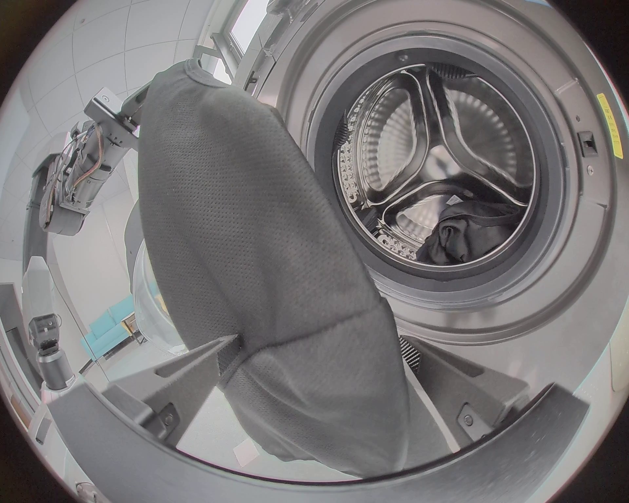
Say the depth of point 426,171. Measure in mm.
Point 426,171 sits about 346 millimetres away.
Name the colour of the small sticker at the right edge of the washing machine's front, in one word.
Yellow
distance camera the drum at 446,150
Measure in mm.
I'd say 283 millimetres.
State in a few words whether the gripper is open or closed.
Partly open, around fabric
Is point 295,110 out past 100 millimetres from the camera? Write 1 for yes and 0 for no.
1
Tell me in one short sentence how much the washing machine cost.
The photo can't show what the washing machine cost.
